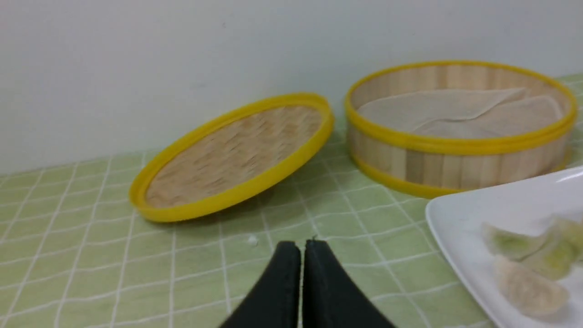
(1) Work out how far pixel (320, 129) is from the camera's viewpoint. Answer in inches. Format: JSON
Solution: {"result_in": 17.2}
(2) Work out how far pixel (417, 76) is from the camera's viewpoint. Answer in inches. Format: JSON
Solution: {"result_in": 23.1}
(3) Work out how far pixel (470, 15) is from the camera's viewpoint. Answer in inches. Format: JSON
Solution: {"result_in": 23.8}
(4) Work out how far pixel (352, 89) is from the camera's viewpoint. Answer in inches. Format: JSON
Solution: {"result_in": 21.1}
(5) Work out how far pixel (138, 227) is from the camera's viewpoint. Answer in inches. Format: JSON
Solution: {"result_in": 17.6}
